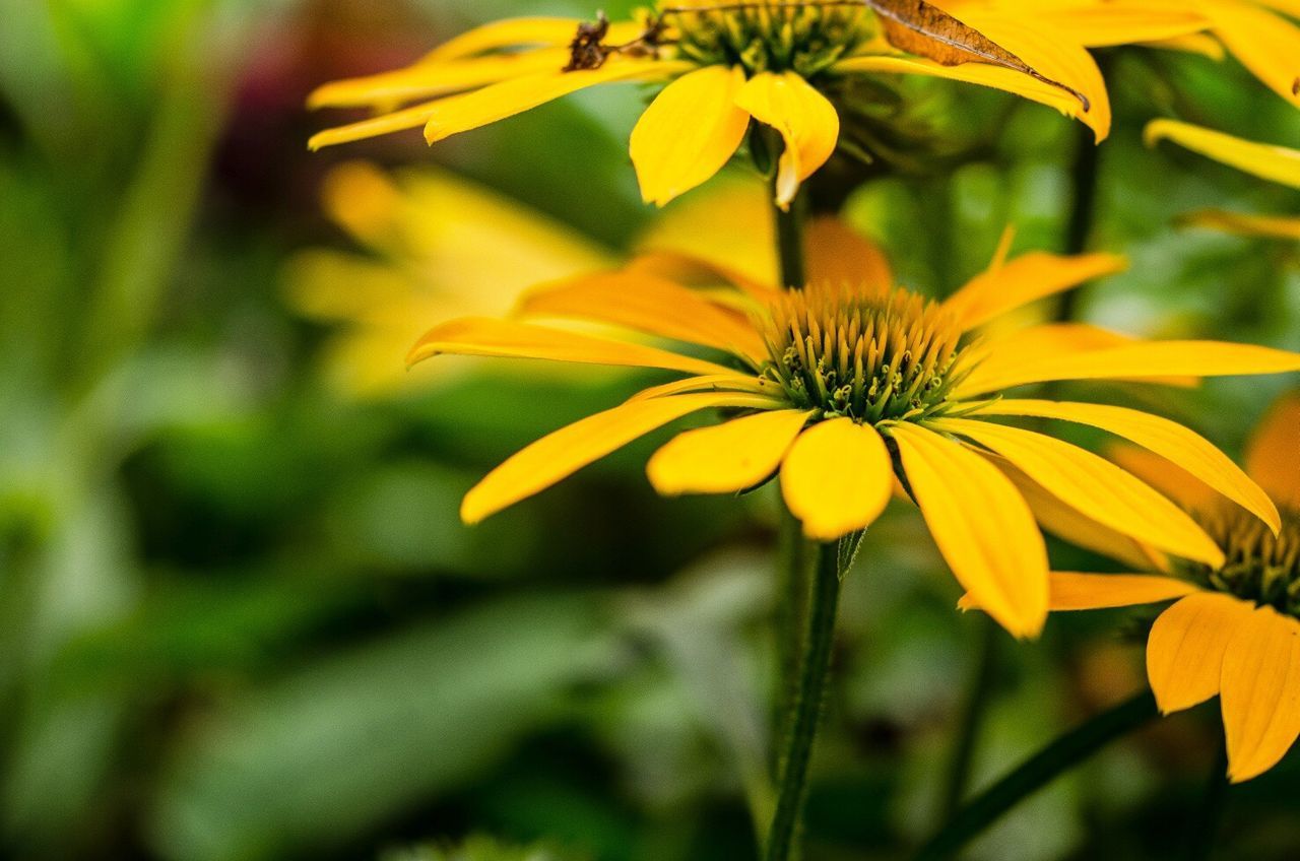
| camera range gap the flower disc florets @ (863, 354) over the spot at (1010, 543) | 0.046 m. |
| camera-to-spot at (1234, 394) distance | 0.370 m. |
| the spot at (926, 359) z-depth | 0.249 m. |
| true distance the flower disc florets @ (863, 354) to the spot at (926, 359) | 0.009 m. |
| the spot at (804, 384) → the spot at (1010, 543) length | 0.052 m. |
